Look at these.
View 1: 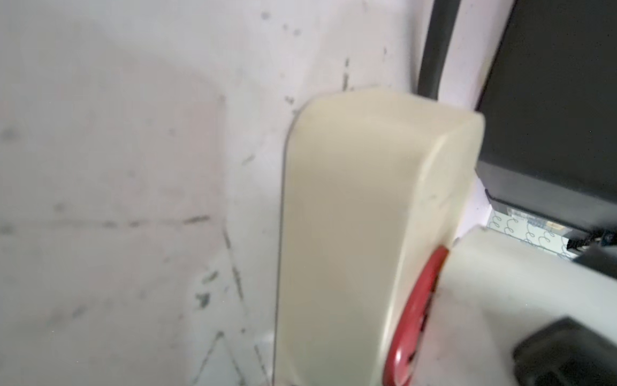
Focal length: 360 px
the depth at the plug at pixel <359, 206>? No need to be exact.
7 cm
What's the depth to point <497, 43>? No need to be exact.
20 cm
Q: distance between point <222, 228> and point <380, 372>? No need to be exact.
5 cm
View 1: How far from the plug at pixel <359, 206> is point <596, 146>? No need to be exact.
17 cm
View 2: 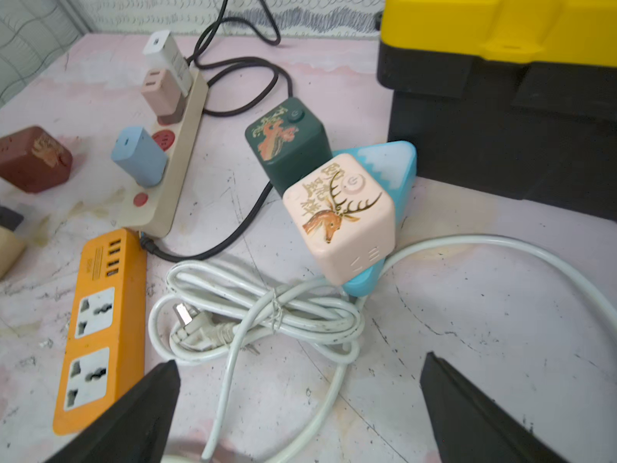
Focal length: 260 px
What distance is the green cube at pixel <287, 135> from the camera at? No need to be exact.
20 cm
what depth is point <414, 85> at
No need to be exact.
19 cm
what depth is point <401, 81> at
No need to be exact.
19 cm
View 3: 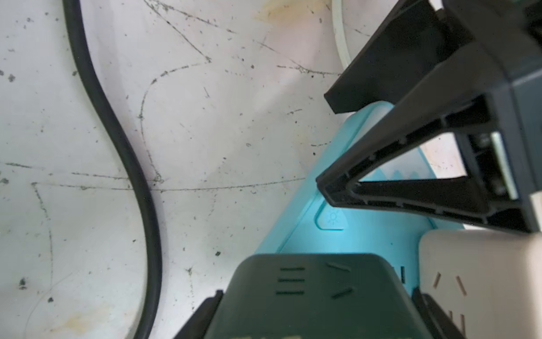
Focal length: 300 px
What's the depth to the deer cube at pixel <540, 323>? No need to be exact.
9 cm
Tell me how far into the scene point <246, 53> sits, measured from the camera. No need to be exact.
19 cm
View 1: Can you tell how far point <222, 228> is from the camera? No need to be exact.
7 cm
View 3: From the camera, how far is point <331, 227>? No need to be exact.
14 cm
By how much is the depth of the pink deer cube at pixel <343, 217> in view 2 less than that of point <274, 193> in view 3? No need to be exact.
4 cm
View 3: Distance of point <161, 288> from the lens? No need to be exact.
18 cm
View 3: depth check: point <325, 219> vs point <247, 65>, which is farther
Point <247, 65>
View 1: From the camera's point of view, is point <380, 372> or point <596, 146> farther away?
Point <596, 146>
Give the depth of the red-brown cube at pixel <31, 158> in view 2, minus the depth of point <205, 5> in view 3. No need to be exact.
12 cm
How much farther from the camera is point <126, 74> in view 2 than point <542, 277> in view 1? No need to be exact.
39 cm
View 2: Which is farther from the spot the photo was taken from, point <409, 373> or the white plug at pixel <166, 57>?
The white plug at pixel <166, 57>
